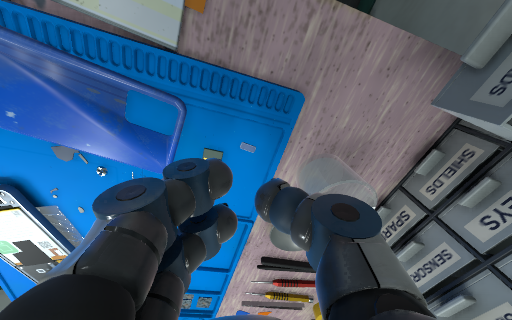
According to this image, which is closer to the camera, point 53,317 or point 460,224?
point 53,317

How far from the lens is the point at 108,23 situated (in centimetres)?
12.4

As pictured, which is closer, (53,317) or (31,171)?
(53,317)

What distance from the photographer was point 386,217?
22.4 cm

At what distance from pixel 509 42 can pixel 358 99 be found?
0.266 feet

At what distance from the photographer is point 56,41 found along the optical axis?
0.417ft

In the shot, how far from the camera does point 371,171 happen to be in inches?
8.18

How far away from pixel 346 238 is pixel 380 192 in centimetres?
19.7

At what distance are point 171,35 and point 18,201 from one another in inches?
8.41

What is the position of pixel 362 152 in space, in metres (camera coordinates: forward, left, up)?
(0.194, -0.109, 0.008)

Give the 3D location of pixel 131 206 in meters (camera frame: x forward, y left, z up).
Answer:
(0.062, 0.041, -0.015)

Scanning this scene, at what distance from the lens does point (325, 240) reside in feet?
0.236

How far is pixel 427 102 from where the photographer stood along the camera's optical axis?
0.172 metres

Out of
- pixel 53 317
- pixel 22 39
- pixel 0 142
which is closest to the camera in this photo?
pixel 53 317

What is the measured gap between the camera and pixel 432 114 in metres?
0.178

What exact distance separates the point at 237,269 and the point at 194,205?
0.821 feet

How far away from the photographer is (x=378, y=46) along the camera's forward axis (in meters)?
0.146

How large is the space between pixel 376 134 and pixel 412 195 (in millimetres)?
84

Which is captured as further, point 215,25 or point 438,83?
point 438,83

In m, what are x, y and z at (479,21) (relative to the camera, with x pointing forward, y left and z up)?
(0.353, -0.416, 0.258)

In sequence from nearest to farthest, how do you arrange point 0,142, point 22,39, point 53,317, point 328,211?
point 53,317
point 328,211
point 22,39
point 0,142

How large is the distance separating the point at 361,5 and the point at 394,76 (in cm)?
81.1

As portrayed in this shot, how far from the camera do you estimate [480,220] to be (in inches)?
5.90
